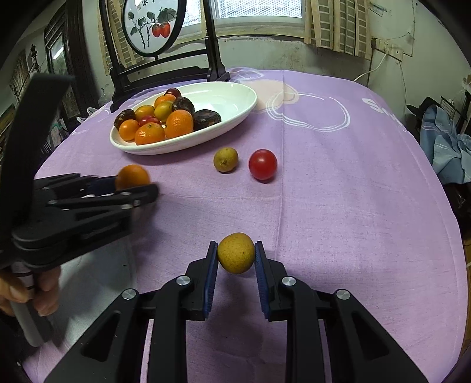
Operator: In OpenGL-style texture coordinates with v = 0 at the bottom of the image, which has the greater v, the orange near 179,123 or the small speckled yellow fruit near 236,250?
Robot: the orange
Operator: To grab the orange near 179,123 from the side while staying clear of the red tomato near 262,162, approach from its right or left side, camera's view?
Robot: left
Operator: If the items were numbered upward starting from the bottom of the picture, which of the red tomato near 262,162 or the small speckled yellow fruit near 236,250 gets the larger number?
Robot: the red tomato
